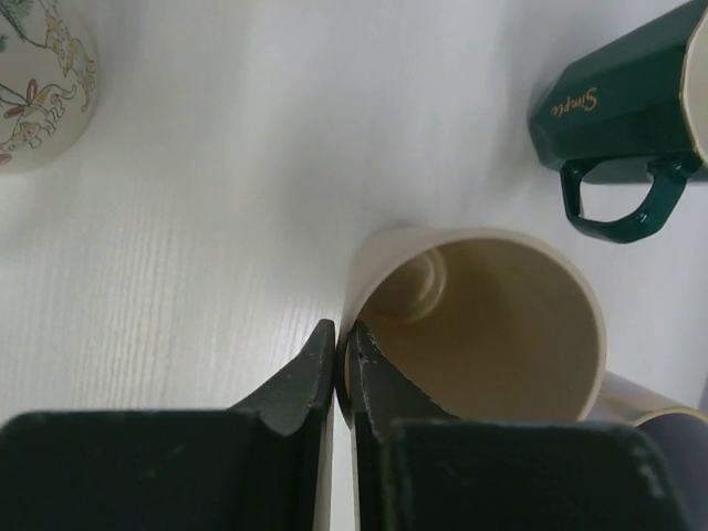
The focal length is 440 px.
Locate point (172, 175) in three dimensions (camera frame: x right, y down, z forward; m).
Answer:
(-0.095, -0.049, 0.225)

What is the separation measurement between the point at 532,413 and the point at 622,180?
0.482 feet

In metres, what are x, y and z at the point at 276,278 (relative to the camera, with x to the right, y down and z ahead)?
(-0.044, 0.005, 0.246)

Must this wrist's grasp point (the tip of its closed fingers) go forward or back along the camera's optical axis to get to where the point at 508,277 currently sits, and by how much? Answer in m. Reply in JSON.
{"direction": "forward", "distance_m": 0.034}

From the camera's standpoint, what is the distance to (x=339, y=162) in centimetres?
24.7

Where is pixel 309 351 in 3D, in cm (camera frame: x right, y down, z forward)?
(-1.1, 2.1, 11.1)

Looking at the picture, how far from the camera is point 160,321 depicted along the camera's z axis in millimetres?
233

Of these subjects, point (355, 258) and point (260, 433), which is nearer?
point (260, 433)

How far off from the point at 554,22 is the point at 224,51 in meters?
0.21

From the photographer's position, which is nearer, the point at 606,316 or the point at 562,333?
the point at 562,333

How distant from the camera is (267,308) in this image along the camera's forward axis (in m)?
0.25

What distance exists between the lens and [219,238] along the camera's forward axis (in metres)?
0.23

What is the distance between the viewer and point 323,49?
237 millimetres

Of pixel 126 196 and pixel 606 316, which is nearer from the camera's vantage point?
pixel 126 196

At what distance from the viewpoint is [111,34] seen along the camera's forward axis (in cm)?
21.0

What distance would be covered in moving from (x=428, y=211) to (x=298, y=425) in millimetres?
216

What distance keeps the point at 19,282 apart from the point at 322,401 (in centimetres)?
20.8

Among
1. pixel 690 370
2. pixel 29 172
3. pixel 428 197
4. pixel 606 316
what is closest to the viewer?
pixel 29 172

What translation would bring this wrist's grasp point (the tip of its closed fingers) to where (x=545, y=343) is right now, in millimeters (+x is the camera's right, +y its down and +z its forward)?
(76, 8, 14)

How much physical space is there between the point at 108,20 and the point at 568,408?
0.862 ft

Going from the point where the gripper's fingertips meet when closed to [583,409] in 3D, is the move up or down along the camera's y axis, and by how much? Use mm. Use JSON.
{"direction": "down", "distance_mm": 26}

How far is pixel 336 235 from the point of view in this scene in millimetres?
253

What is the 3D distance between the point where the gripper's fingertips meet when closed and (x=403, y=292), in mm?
108

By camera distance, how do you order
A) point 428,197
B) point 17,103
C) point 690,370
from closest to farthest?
point 17,103
point 428,197
point 690,370

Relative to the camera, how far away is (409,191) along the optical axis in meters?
0.26

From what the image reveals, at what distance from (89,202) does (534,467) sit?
0.789ft

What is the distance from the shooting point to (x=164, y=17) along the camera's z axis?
215 millimetres
